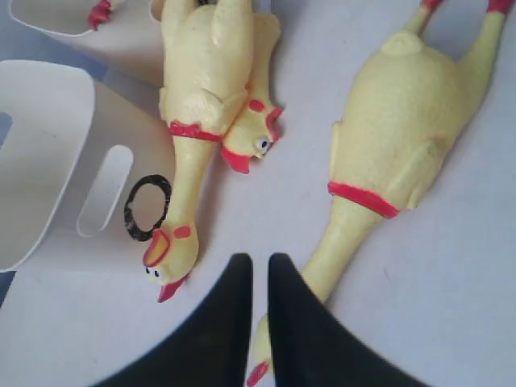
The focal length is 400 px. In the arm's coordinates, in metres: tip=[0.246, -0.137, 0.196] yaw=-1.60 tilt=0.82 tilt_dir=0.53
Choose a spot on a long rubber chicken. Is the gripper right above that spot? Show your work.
Long rubber chicken: pixel (414, 97)
Where the gripper would land: (399, 293)
Error right in the image ≈ 0.033 m
Error up in the image ≈ 0.123 m
Image right, in the arm's axes = (cos(yaw), sin(yaw)) = (cos(-1.60), sin(-1.60)) = (-0.029, -1.000)
Image up, in the arm's axes = (-sin(yaw), cos(yaw)) = (1.000, -0.029)
Move = error right × image right + error up × image up = 0.033 × (-0.029, -1.000) + 0.123 × (1.000, -0.029) = (0.122, -0.037) m
Goal = tip + move = (0.246, -0.137) + (0.122, -0.037) = (0.368, -0.174) m
Distance to move = √(0.122² + (-0.037)²) = 0.127 m
Lined up (within 0.02 m)? 0.127 ≥ 0.02, so no
